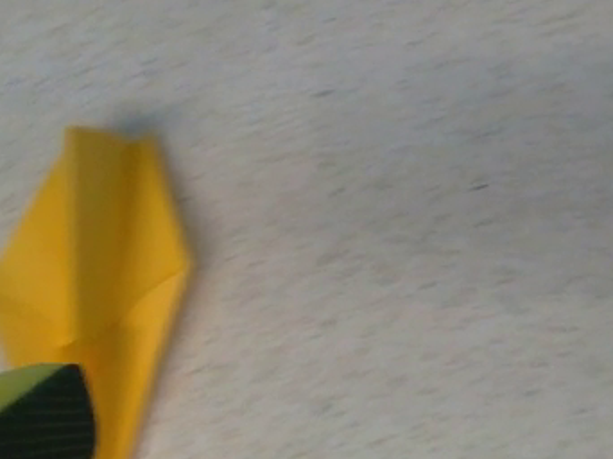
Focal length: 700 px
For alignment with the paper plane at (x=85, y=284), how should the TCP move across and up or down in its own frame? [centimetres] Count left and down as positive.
(14.1, 12.3)
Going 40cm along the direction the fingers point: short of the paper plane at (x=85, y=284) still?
no
